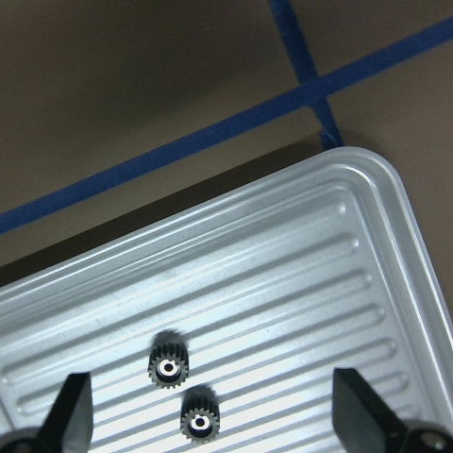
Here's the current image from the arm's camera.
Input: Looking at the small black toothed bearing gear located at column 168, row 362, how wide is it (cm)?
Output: 2.1 cm
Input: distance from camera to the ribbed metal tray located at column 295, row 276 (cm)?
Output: 23.2 cm
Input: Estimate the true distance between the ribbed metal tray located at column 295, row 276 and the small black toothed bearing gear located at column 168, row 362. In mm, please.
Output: 82 mm
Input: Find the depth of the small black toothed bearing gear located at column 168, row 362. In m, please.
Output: 0.236 m
